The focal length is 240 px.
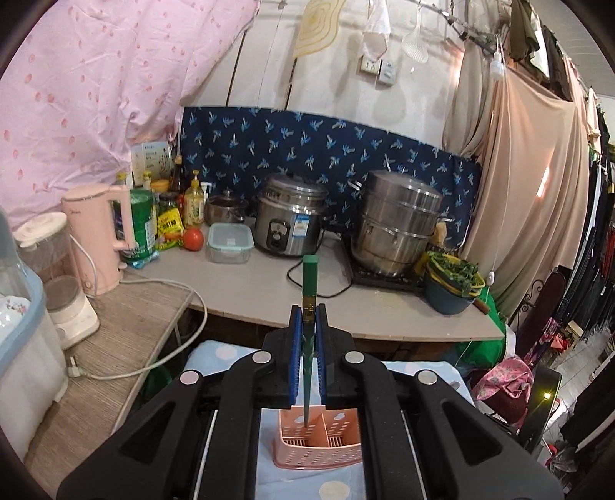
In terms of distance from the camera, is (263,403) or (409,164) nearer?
(263,403)

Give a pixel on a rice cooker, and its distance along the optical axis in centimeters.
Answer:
(290, 219), 74.4 centimeters

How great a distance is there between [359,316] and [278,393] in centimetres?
58.8

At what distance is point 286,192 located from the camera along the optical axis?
0.73 meters

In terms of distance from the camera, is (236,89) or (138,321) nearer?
(138,321)

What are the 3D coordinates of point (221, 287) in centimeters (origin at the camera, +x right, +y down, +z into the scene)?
(-23.4, 10.3, 60.4)

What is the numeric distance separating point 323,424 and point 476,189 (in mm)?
1159

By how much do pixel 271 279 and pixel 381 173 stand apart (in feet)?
1.54

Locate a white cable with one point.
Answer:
[162,361]

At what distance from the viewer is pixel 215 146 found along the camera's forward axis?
918mm

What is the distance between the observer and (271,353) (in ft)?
0.26

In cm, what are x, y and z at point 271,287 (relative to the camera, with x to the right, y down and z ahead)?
(-10.4, 10.6, 65.9)

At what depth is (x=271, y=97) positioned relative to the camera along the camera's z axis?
90.6cm

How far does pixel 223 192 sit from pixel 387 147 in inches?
28.38

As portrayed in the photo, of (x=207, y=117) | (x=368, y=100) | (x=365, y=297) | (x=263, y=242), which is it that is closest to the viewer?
(x=365, y=297)

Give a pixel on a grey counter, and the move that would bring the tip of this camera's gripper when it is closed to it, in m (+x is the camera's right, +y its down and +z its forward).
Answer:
(269, 292), offset (-0.105, 0.084, 0.503)

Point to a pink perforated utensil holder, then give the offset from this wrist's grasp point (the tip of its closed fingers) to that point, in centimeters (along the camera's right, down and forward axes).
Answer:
[319,439], offset (1.7, 24.6, 13.7)

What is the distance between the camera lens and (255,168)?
96.8cm

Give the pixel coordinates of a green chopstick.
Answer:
(308,285)

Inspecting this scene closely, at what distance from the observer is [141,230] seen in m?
0.54

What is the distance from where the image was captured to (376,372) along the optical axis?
0.07 meters

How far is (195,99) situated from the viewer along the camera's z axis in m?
0.88
